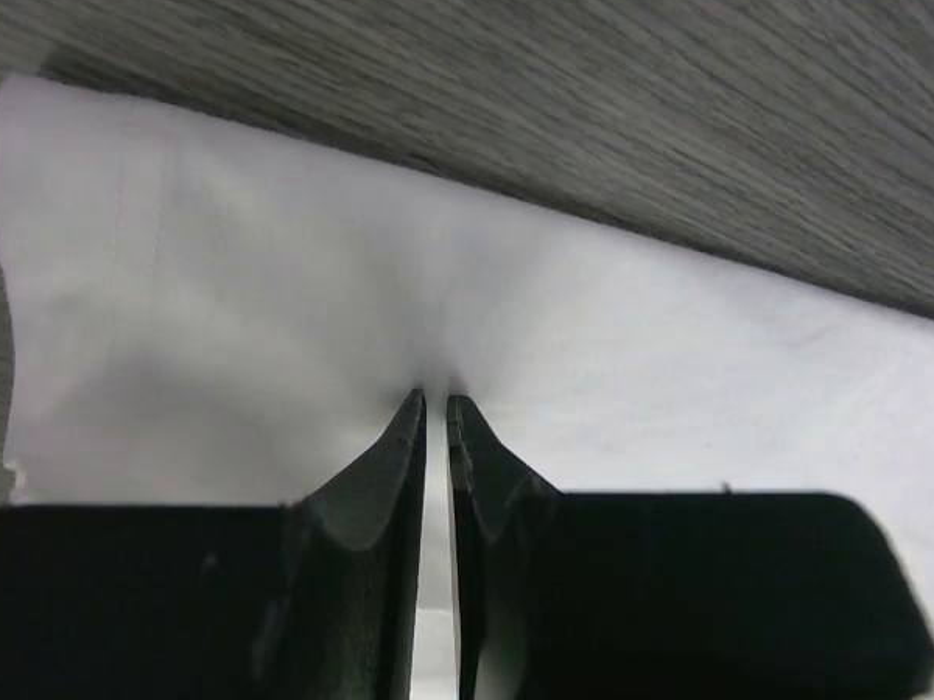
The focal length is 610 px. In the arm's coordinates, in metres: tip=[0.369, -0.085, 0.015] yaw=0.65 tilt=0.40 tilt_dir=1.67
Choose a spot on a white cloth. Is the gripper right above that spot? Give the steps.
White cloth: at (235, 294)
Where the gripper would land: (437, 400)
Error right in the image ≈ -0.042 m
Error up in the image ≈ 0.033 m
Image right, in the arm's axes = (cos(yaw), sin(yaw)) = (cos(0.65), sin(0.65)) = (0.796, 0.605)
Image up, in the arm's axes = (-sin(yaw), cos(yaw)) = (-0.605, 0.796)
Move = error right × image right + error up × image up = -0.042 × (0.796, 0.605) + 0.033 × (-0.605, 0.796) = (-0.053, 0.001) m
Goal = tip + move = (0.369, -0.085) + (-0.053, 0.001) = (0.316, -0.084) m
Distance to move = √((-0.053)² + 0.001²) = 0.053 m
Lined up (within 0.02 m)? 0.053 ≥ 0.02, so no
